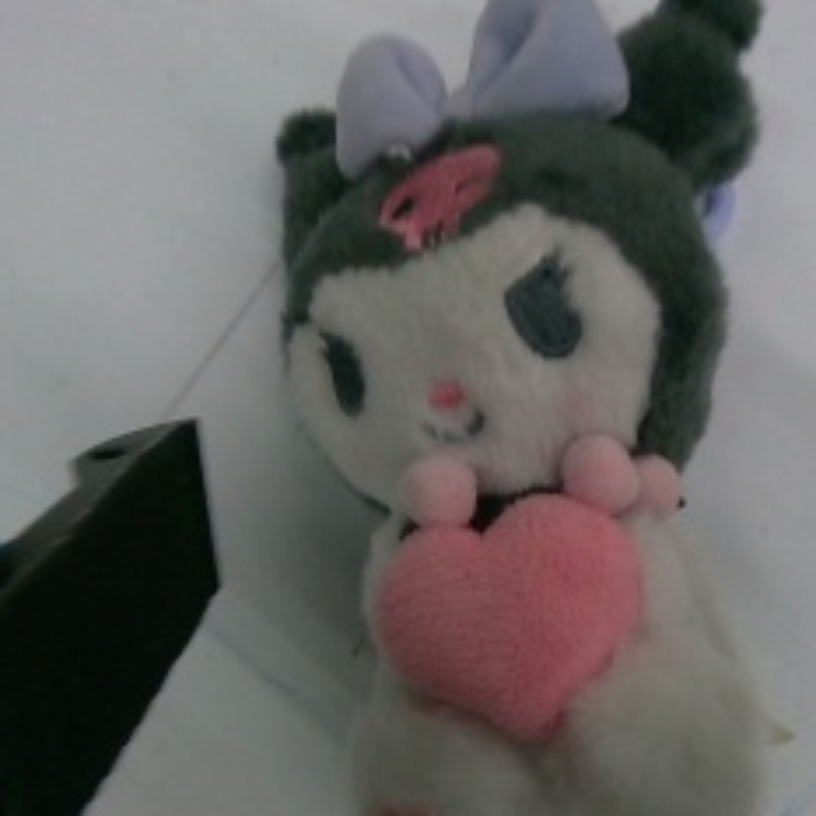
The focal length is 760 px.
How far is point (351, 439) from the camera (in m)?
0.101
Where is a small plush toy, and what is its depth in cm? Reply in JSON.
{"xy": [506, 313], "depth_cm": 9.0}
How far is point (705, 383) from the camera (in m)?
0.098
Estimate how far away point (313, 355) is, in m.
0.103
